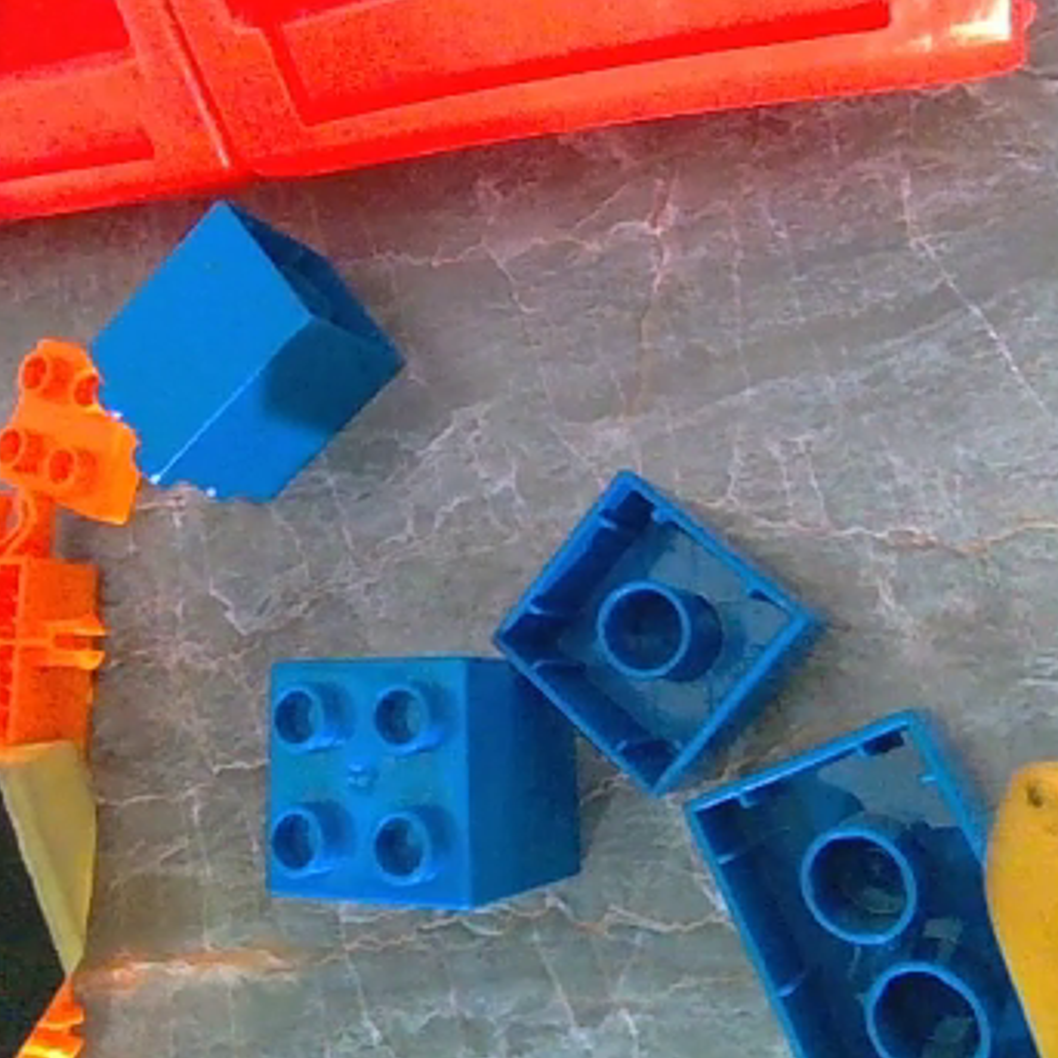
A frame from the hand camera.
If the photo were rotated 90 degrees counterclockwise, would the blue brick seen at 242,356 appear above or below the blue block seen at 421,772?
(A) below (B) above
(A) below
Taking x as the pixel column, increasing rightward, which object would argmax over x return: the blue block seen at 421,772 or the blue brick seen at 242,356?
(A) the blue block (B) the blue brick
(A) the blue block
